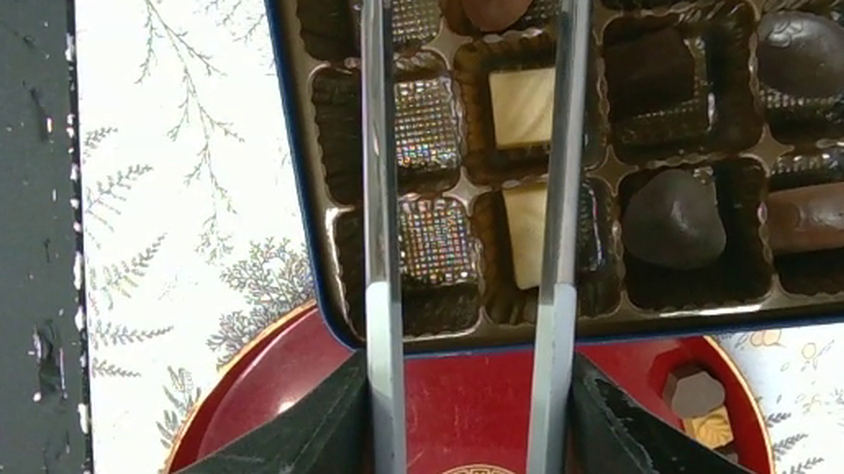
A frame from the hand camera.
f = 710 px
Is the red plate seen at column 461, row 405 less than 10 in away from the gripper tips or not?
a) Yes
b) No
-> a)
